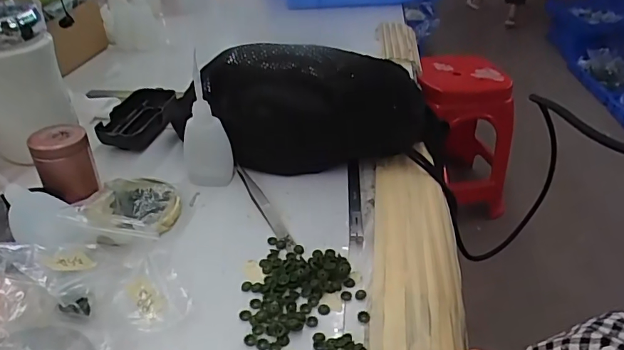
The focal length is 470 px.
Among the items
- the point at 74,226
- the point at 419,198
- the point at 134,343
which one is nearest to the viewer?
the point at 134,343

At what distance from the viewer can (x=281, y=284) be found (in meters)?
0.34

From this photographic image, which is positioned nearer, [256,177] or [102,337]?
[102,337]

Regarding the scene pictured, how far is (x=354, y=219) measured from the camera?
1.281 ft

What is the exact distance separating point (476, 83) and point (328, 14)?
66.7cm

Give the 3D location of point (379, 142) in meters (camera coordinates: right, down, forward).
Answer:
(0.069, -0.033, 0.476)

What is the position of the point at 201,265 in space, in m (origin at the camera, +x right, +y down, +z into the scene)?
(-0.083, 0.068, 0.352)

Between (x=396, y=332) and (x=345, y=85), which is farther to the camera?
(x=345, y=85)

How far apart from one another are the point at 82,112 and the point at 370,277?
399mm

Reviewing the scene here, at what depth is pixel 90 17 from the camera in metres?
0.70

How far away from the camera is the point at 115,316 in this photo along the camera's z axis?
0.31 m

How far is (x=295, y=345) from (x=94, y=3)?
2.053 ft

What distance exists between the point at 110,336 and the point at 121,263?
67 millimetres

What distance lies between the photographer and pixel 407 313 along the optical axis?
1.030 ft

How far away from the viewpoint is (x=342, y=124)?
0.45m

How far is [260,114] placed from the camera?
0.43 meters

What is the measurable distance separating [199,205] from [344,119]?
0.16 m

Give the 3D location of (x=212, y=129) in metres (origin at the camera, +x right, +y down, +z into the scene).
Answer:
(-0.090, -0.042, 0.423)

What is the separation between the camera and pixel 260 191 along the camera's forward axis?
1.408 feet

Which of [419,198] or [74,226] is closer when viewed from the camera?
[74,226]

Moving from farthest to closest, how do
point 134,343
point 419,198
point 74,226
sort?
point 419,198, point 74,226, point 134,343

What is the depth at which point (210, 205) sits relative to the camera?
419mm
